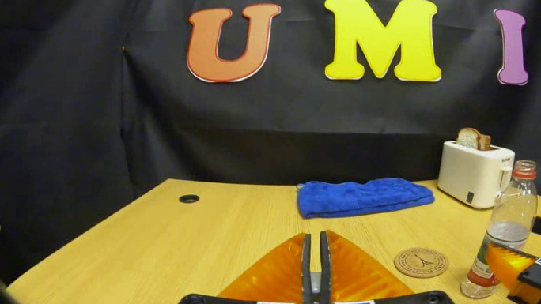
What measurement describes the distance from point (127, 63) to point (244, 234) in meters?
0.73

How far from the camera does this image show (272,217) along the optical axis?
1.735 feet

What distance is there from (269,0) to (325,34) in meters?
0.23

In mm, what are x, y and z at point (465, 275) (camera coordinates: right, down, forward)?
(271, 224, 249)

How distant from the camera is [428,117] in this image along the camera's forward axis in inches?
23.19

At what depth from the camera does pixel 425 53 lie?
55.4cm

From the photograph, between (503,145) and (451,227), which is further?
(503,145)

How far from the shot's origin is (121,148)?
754 millimetres

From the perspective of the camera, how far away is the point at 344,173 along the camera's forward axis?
684mm

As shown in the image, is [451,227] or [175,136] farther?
[175,136]

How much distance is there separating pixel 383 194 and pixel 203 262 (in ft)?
1.40

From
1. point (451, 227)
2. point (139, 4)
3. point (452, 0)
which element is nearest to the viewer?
point (451, 227)

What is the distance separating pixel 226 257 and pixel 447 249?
1.221ft

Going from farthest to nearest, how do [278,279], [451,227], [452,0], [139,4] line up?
1. [139,4]
2. [452,0]
3. [451,227]
4. [278,279]

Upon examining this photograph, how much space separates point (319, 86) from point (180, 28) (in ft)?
1.68

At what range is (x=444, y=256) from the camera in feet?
1.01

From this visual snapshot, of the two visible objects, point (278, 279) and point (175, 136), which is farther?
point (175, 136)

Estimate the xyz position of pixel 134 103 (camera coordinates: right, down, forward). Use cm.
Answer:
(-47.2, -17.2, 76.0)

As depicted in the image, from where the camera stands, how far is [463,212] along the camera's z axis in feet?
1.44

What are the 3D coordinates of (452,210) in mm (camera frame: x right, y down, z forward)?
(410, 169, 464)

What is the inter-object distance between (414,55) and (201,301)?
73.9cm

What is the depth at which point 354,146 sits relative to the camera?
0.66 metres

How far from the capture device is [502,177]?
0.38m
